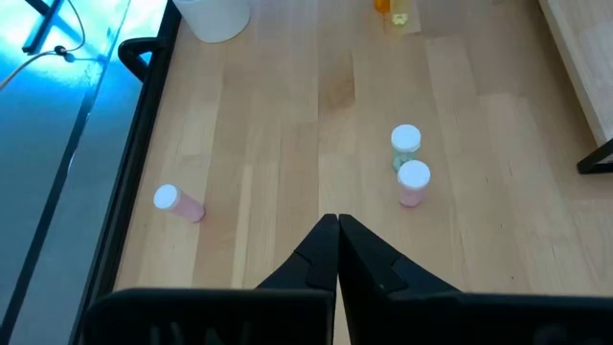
Say the robot moves its gripper 9cm forward in the direction it's pointing. Would the fingertips end up short of where they'd be level with the pink bottle at column 170, row 200?
Yes.
If the pink bottle at column 170, row 200 were picked up and set down at the small white bottle at column 405, row 133, which way would it have moved across the image: left or right?
right
To bring the pink bottle at column 170, row 200 to the white cap at column 414, row 172, should the robot move it toward the left or the right side of the image?
right
On the screen, to get to the small white bottle at column 405, row 133, which vertical direction does the pink bottle at column 170, row 200 need to take?
up
